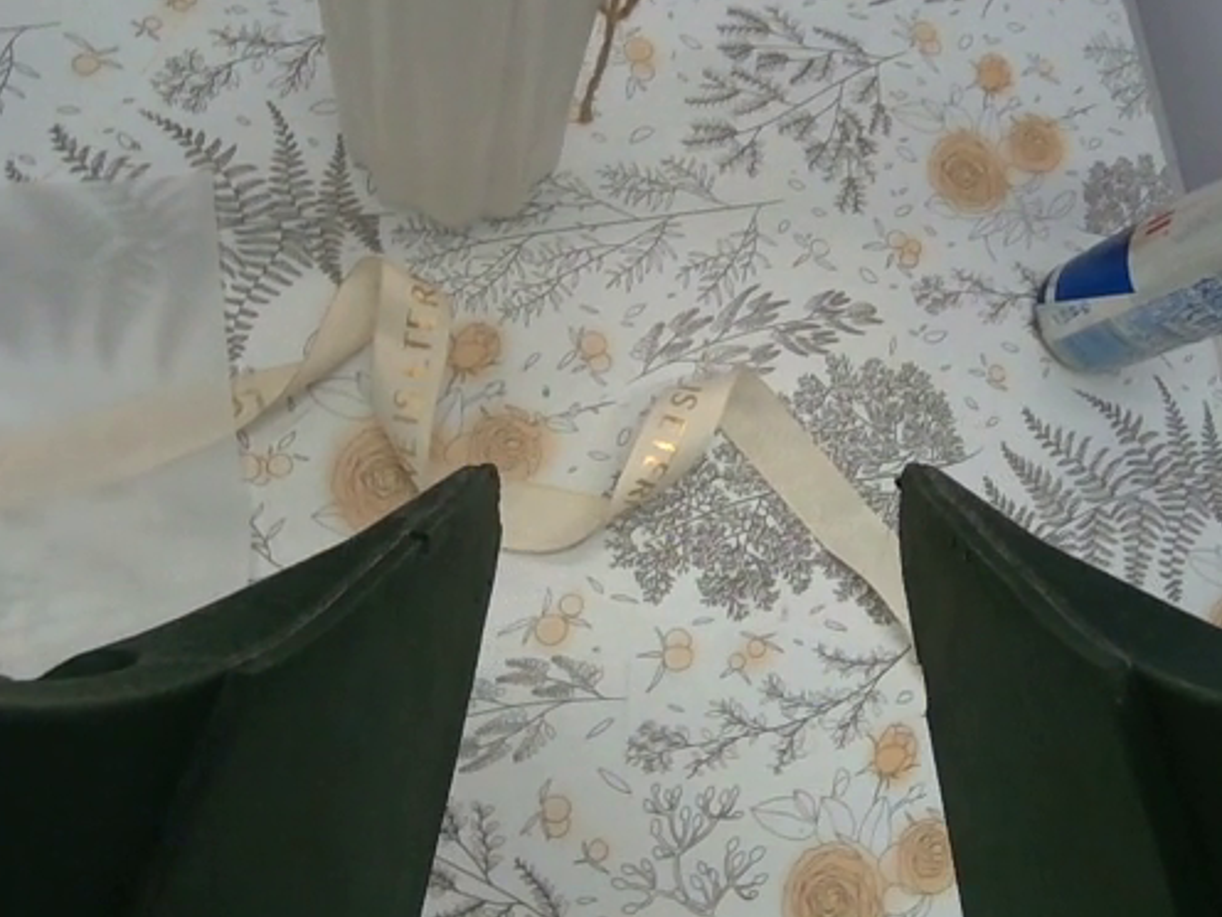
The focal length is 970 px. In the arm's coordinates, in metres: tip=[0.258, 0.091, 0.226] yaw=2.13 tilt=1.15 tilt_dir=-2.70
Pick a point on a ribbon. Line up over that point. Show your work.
Ribbon: at (385, 309)
Where the gripper would land: (557, 563)
Error right in the picture ≈ -0.064 m
Error up in the picture ≈ 0.081 m
Picture right, in the arm's axes = (cos(yaw), sin(yaw)) = (cos(2.13), sin(2.13)) = (-0.531, 0.848)
Picture up, in the arm's axes = (-sin(yaw), cos(yaw)) = (-0.848, -0.531)
Move = error right × picture right + error up × picture up = -0.064 × (-0.531, 0.848) + 0.081 × (-0.848, -0.531) = (-0.035, -0.097) m
New position = tip + move = (0.258, 0.091) + (-0.035, -0.097) = (0.223, -0.006) m
Distance to move = √((-0.035)² + (-0.097)²) = 0.103 m
Lined up before moving (within 0.02 m)? 0.103 ≥ 0.02, so no
